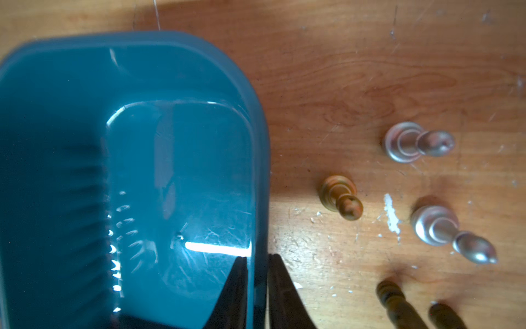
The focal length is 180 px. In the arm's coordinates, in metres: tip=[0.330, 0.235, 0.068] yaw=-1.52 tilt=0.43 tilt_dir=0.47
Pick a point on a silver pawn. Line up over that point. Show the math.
Silver pawn: at (408, 143)
Going straight down, the gripper lands at: (271, 222)
Offset right in the image ≈ 0.085 m
Offset up in the image ≈ 0.060 m
Image right, in the arm's axes = (cos(yaw), sin(yaw)) = (cos(-1.52), sin(-1.52)) = (0.051, -0.999)
Image up, in the arm's axes = (-sin(yaw), cos(yaw)) = (0.999, 0.051)
Move = offset right × image right + offset up × image up = 0.085 × (0.051, -0.999) + 0.060 × (0.999, 0.051) = (0.064, -0.082) m
New position = tip + move = (0.330, 0.235) + (0.064, -0.082) = (0.394, 0.153) m
Length of the move = √(0.064² + (-0.082)²) = 0.104 m
Lined up before the move (within 0.02 m)? 0.104 ≥ 0.02, so no
